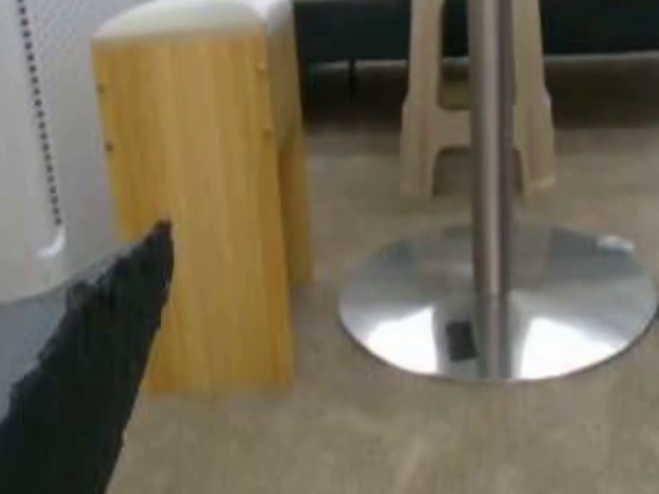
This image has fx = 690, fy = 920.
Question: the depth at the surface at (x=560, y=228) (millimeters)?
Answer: 1391 mm

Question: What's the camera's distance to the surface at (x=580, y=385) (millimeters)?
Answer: 949 mm

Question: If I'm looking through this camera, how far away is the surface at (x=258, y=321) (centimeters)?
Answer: 101.9 cm

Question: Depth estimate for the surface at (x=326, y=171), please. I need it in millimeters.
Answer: 1950 mm

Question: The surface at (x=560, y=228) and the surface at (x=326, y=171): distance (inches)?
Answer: 29.5 in

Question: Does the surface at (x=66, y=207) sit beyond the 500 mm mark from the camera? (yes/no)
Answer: yes

